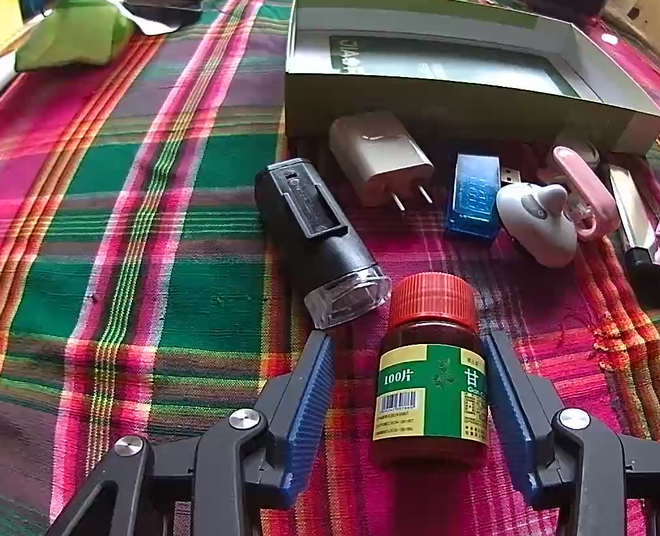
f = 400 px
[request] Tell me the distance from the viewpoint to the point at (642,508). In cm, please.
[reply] 9.0 cm
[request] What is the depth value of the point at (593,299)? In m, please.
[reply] 0.142 m
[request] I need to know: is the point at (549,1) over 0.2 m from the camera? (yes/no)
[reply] yes
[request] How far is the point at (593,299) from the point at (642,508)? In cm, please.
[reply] 9.0 cm
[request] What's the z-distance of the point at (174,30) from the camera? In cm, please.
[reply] 27.3 cm
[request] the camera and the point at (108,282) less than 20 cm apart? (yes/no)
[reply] yes
